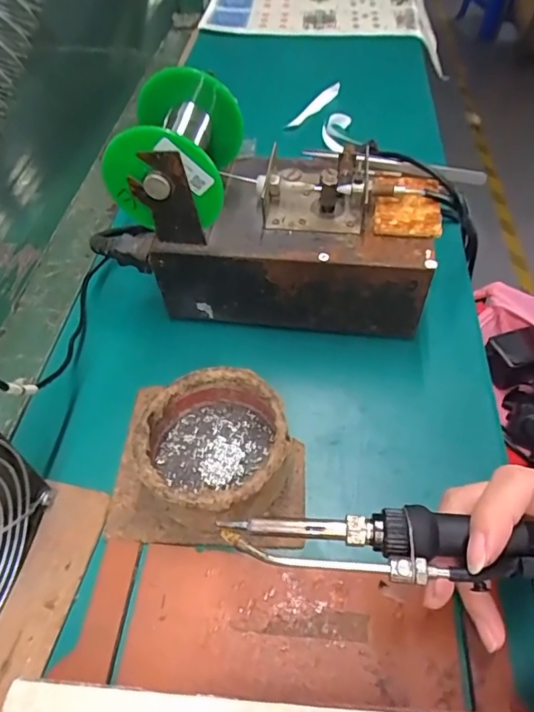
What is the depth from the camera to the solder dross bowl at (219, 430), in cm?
27.3
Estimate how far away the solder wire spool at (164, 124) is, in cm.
30.0
